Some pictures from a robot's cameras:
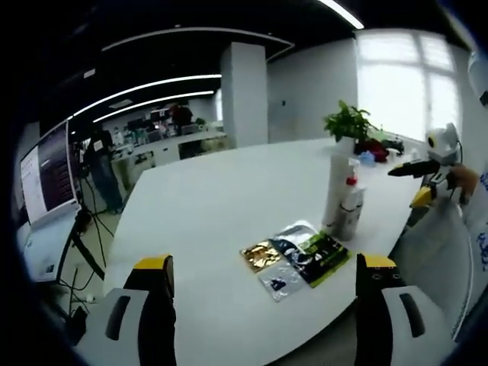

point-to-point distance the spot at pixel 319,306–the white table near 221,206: 15 inches
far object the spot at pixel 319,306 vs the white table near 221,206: The white table near 221,206
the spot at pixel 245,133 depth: 110 inches
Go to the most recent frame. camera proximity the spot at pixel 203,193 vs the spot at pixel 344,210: The spot at pixel 344,210
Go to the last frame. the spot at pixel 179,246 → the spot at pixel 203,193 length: 11 inches
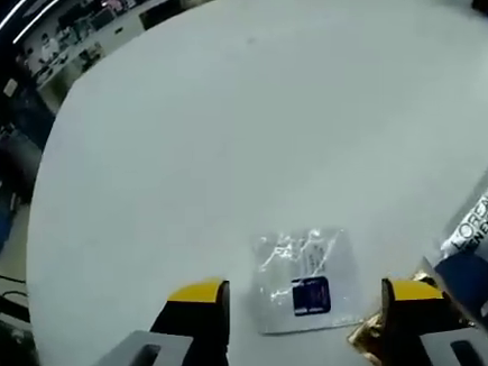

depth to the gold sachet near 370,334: 4 inches
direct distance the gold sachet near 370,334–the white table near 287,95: 9 inches
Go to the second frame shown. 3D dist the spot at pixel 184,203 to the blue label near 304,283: 4 inches
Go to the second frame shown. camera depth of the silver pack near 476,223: 4 inches
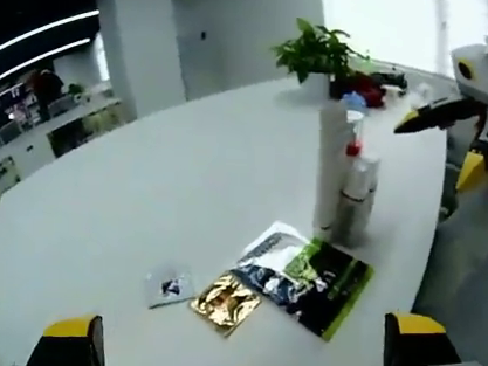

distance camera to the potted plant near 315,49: 37 inches
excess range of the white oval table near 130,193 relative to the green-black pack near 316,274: 8 inches
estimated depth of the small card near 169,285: 11 inches
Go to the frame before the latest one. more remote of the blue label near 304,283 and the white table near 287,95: The white table
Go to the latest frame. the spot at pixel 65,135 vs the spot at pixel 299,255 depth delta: 88 inches
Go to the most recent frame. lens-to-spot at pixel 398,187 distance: 17 inches
